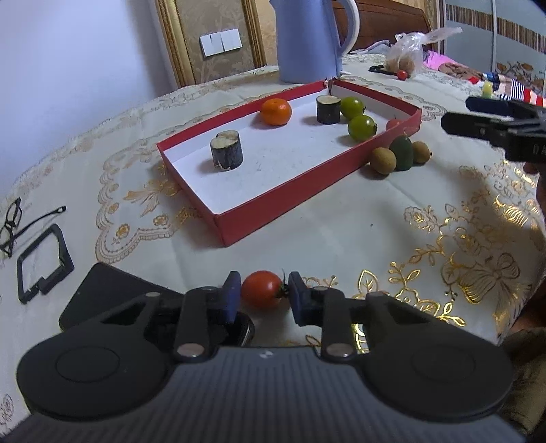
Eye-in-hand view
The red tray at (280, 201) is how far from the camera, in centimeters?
20.7 cm.
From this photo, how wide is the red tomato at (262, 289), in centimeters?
2.4 cm.
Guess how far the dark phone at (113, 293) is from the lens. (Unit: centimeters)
17.1 cm.
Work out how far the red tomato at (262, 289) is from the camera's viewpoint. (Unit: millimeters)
142 mm.
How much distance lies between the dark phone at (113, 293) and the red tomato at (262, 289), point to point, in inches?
5.0 in.
